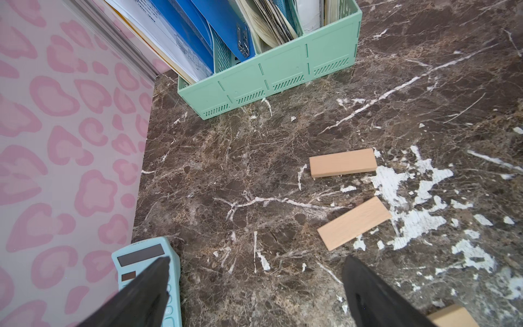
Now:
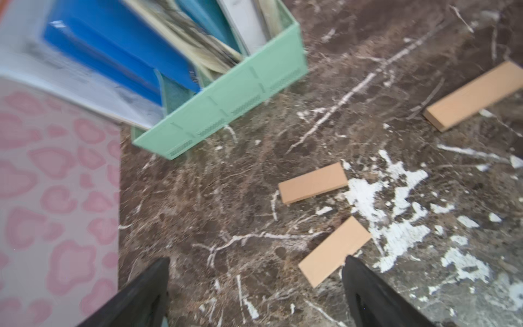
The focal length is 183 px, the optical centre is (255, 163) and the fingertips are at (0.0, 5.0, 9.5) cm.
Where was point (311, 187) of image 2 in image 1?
[341, 166]
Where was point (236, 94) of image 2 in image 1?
[283, 68]
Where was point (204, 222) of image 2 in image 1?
[228, 180]
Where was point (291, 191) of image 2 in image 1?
[320, 166]
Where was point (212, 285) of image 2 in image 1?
[228, 236]
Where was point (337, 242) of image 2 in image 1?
[356, 218]
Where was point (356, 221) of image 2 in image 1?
[380, 203]
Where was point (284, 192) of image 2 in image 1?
[313, 166]
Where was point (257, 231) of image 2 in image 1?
[279, 196]
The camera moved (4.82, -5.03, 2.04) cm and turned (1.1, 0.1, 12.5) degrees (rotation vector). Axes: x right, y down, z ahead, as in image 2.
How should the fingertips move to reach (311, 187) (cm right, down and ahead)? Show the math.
Same point in image 1: (341, 166)
Lens distortion: small
With the camera's turn undone = (341, 166) rotated by (-1.1, -0.1, -12.5) degrees = (340, 151)
Parallax in y = 151 - 187 = -36 px
Pixels from centre = 151 - 163 = -12 px
Depth = (focal length × move down - pixels from centre × move ahead) / parallax = (183 × (-5.03) - (-12) × 2.04) / (-36) = (-920.49 - (-24.48)) / (-36) = -896.01 / (-36) = 24.9 cm
Right of the camera ≈ 7.5 cm
Down from the camera ≈ 3.1 cm
Offset = (right, down, depth) - fingertips = (7.5, 3.1, 24.9) - (0.0, 5.0, 9.5) = (7.5, -1.9, 15.4) cm
Between the fingers? no
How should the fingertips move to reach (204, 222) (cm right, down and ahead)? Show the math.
Same point in image 1: (228, 180)
Lens distortion: small, but non-square pixels can throw off triangulation
Depth by eye ≈ 32.3 cm
Right of the camera ≈ -9.1 cm
Down from the camera ≈ 9.7 cm
Offset = (right, down, depth) - fingertips = (-9.1, 9.7, 32.3) - (0.0, 5.0, 9.5) = (-9.1, 4.7, 22.8) cm
Between the fingers? no
